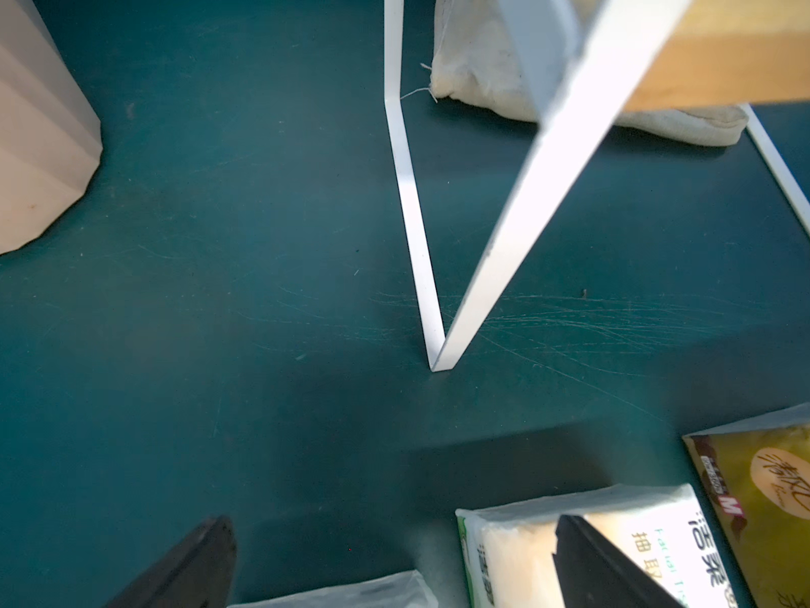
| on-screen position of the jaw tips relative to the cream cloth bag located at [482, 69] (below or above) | Below. |
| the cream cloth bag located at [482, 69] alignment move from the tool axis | Right: 2.4 in / up: 5.0 in. |
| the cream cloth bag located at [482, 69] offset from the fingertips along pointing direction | 8.9 in. |
